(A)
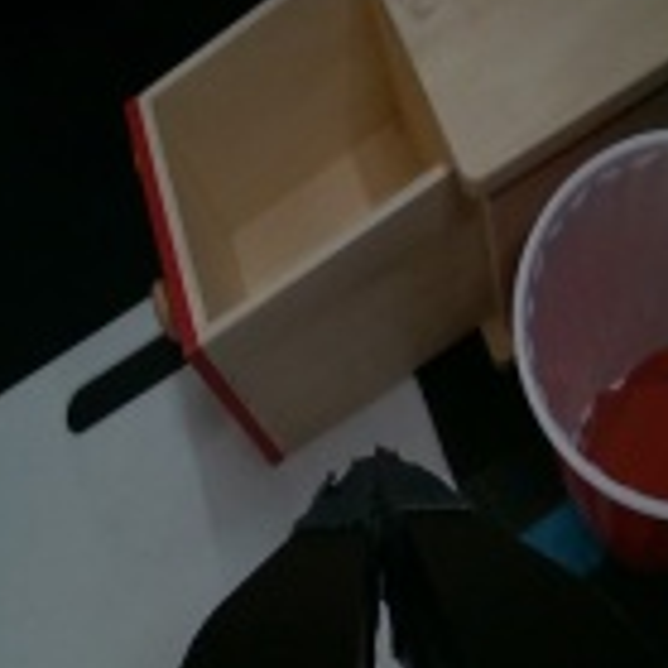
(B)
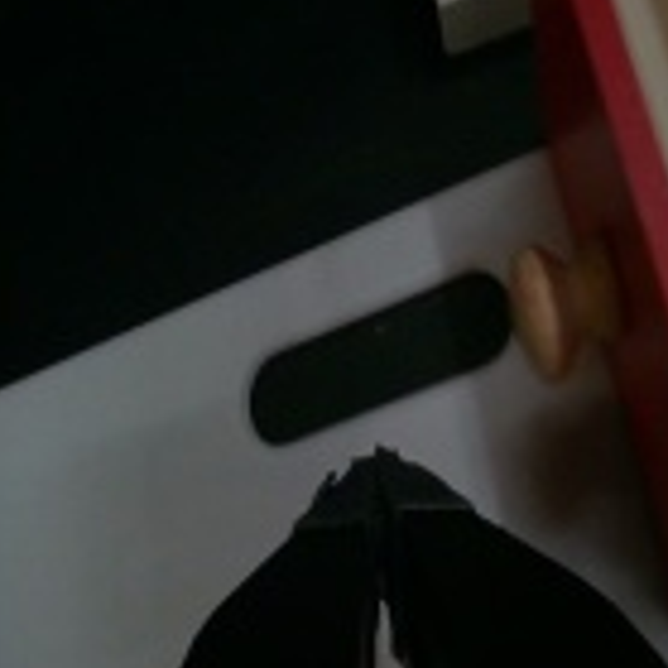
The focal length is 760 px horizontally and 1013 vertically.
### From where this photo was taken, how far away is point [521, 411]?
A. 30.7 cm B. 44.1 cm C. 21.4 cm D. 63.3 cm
C

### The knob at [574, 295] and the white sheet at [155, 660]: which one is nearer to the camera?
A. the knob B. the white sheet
A

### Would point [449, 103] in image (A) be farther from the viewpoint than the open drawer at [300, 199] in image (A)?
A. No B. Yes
A

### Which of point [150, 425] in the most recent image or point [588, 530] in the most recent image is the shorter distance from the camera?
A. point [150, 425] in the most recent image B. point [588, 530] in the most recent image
B

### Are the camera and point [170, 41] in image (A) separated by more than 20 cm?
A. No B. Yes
B

